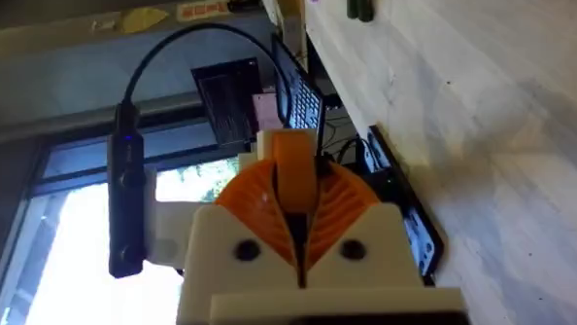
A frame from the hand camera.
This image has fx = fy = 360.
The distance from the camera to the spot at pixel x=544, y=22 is 7 inches.
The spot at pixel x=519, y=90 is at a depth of 9 inches.
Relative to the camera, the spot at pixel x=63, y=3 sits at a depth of 133 inches.
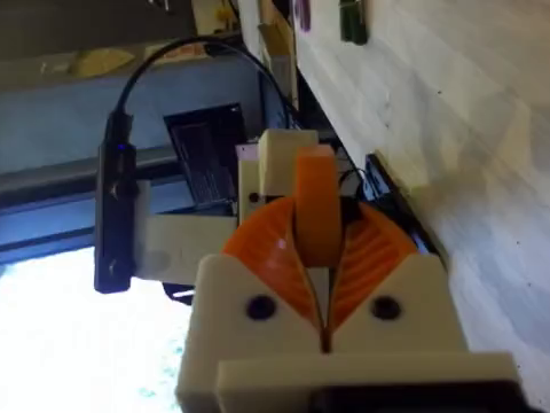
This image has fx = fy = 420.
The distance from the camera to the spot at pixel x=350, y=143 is 25 inches.
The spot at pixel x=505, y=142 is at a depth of 11 inches.
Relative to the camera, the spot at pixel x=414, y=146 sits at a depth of 16 inches.
